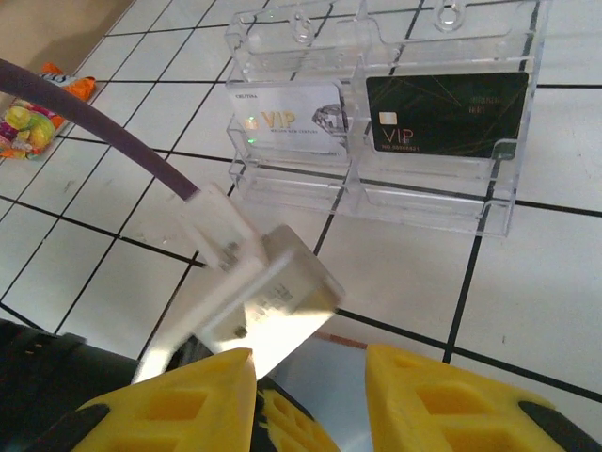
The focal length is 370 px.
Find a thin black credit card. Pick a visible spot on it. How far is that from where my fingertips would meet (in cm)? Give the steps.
Where the fingertips would meet: pixel (308, 367), depth ≈ 9.3 cm
Thin black credit card: pixel (431, 115), depth ≈ 21.8 cm
Forward = object depth - fingertip depth = 21.8 - 9.3 = 12.5 cm
Right of the fingertips ≈ 7.5 cm
Down from the fingertips ≈ -10.2 cm
Distance = sqrt(forward^2 + right^2 + down^2) = sqrt(12.5^2 + 7.5^2 + (-10.2)^2) = 17.8 cm
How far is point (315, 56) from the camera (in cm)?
37.2
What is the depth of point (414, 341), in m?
0.21
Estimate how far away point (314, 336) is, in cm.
23.0
